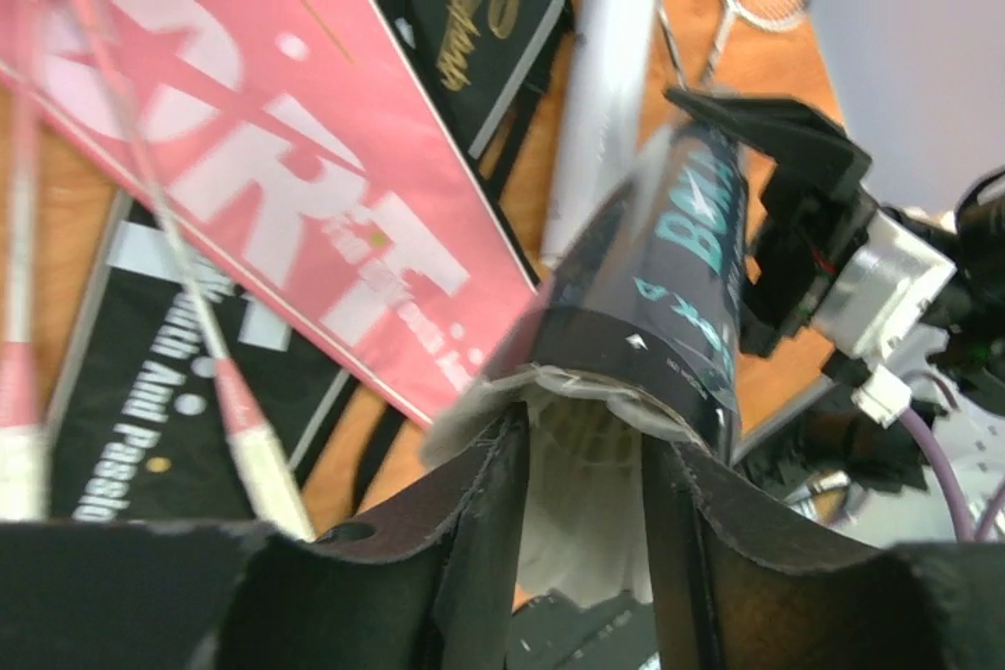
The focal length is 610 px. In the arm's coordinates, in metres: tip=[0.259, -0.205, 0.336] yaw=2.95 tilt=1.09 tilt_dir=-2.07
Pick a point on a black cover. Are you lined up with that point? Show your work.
Black cover: at (141, 454)
Where the gripper would land if lowered straight down: (570, 411)
Offset right in the picture ≈ -0.124 m
Offset up in the picture ≈ -0.028 m
Picture right, in the arm's axes = (cos(yaw), sin(yaw)) = (cos(2.95), sin(2.95)) = (-0.982, 0.190)
Picture up, in the arm's axes = (-sin(yaw), cos(yaw)) = (-0.190, -0.982)
Move = offset right × picture right + offset up × picture up = -0.124 × (-0.982, 0.190) + (-0.028) × (-0.190, -0.982) = (0.127, 0.004) m
New position = tip + move = (0.259, -0.205) + (0.127, 0.004) = (0.386, -0.201) m
Distance to move = √(0.127² + 0.004²) = 0.127 m
Lined up (within 0.02 m)? 0.127 ≥ 0.02, so no
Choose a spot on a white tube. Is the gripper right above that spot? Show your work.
White tube: at (614, 31)
Where the gripper would land if lowered straight down: (570, 411)
Offset right in the picture ≈ 0.170 m
Offset up in the picture ≈ 0.306 m
Picture right, in the arm's axes = (cos(yaw), sin(yaw)) = (cos(2.95), sin(2.95)) = (-0.982, 0.190)
Picture up, in the arm's axes = (-sin(yaw), cos(yaw)) = (-0.190, -0.982)
Move = offset right × picture right + offset up × picture up = 0.170 × (-0.982, 0.190) + 0.306 × (-0.190, -0.982) = (-0.225, -0.268) m
New position = tip + move = (0.259, -0.205) + (-0.225, -0.268) = (0.034, -0.473) m
Distance to move = √((-0.225)² + (-0.268)²) = 0.350 m
Lined up (within 0.02 m)? 0.350 ≥ 0.02, so no
